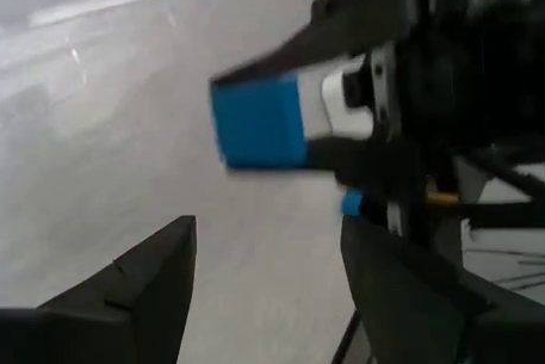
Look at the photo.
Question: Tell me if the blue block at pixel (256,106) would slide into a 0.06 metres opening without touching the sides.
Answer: Yes

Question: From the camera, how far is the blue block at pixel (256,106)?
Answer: I'd say 5.7 inches.

